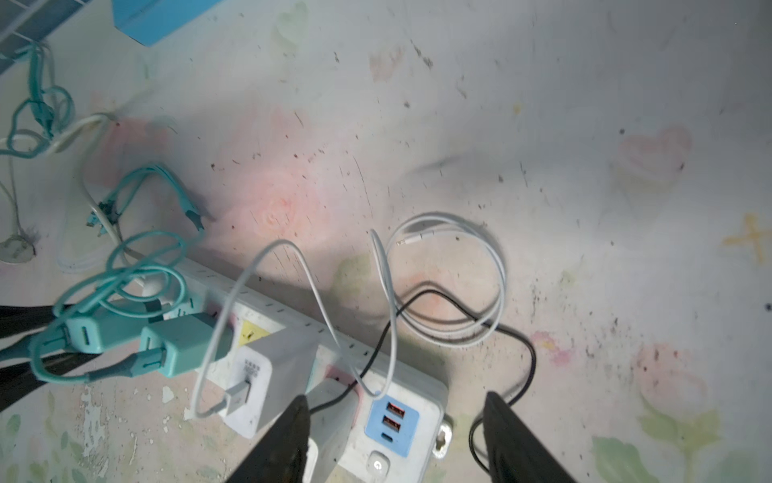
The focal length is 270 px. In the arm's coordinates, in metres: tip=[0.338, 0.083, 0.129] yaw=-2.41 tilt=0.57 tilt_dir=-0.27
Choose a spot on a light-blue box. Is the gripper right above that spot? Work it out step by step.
Light-blue box: pixel (146, 19)
Spot straight below the gripper: (442, 322)
Gap right in the picture ~ -0.295 m
Gap up in the picture ~ 0.270 m
Picture right, in the arm's axes = (cos(yaw), sin(yaw)) = (cos(-2.41), sin(-2.41)) = (-0.744, -0.668)
Picture up, in the arm's axes = (-sin(yaw), cos(yaw)) = (0.668, -0.744)
Move = gap right * picture right + gap up * picture up = -0.295 * (-0.744, -0.668) + 0.270 * (0.668, -0.744) = (0.400, -0.004) m
Goal = tip + move = (0.338, 0.083) + (0.400, -0.004) = (0.738, 0.079) m
Length of the move = sqrt(0.400**2 + (-0.004)**2) = 0.400 m
Lined up (within 0.02 m)? 0.400 >= 0.02, so no
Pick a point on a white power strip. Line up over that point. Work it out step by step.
White power strip: pixel (261, 316)
Spot straight below the gripper: (442, 322)
Gap right in the picture ~ -0.141 m
Gap up in the picture ~ 0.002 m
Picture right, in the arm's axes = (cos(yaw), sin(yaw)) = (cos(-2.41), sin(-2.41)) = (-0.744, -0.668)
Picture up, in the arm's axes = (-sin(yaw), cos(yaw)) = (0.668, -0.744)
Move = gap right * picture right + gap up * picture up = -0.141 * (-0.744, -0.668) + 0.002 * (0.668, -0.744) = (0.106, 0.093) m
Goal = tip + move = (0.338, 0.083) + (0.106, 0.093) = (0.444, 0.176) m
Length of the move = sqrt(0.106**2 + 0.093**2) = 0.141 m
Lined up before the move (within 0.02 m)? 0.141 >= 0.02, so no
